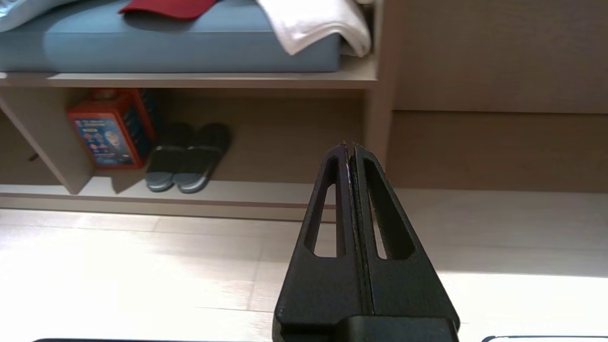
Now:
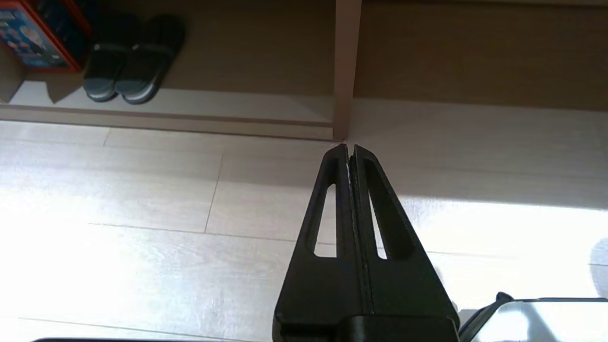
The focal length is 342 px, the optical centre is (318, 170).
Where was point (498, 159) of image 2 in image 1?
[513, 237]
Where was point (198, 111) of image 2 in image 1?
[244, 199]
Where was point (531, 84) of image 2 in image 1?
[528, 174]
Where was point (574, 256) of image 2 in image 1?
[607, 325]
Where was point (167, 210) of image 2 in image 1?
[211, 289]
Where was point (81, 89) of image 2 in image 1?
[143, 181]
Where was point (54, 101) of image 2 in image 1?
[117, 192]
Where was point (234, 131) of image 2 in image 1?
[273, 217]
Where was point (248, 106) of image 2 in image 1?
[288, 194]
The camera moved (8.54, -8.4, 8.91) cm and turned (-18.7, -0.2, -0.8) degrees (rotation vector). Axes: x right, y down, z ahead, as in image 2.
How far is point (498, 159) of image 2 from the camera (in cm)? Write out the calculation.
Same point in image 1: (513, 237)
Lens distortion: small
With the camera's turn undone = (513, 237) rotated by (18.7, 0.2, 0.8) degrees = (512, 127)
Disparity in y = 127 − 159 = -32 px
Pixels from centre = 127 − 170 = -43 px
Depth = (focal length × move down − pixels from centre × move ahead) ÷ disparity = (342 × (-8.4) − (-43) × 8.91) ÷ (-32) = (-2872.8 − (-383.13)) ÷ (-32) = -2489.67 ÷ (-32) = 77.8 cm
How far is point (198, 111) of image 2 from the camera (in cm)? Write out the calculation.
Same point in image 1: (244, 199)
Lens distortion: small
With the camera's turn undone = (244, 199) rotated by (18.7, 0.2, 0.8) degrees = (244, 85)
Disparity in x = 244 − 198 = 46 px
Pixels from centre = 244 − 318 = -74 px
Depth = (focal length × move right − pixels from centre × move ahead) ÷ disparity = (342 × 8.54 − (-74) × 8.91) ÷ 46 = (2920.68 − (-659.34)) ÷ 46 = 3580.02 ÷ 46 = 77.8 cm
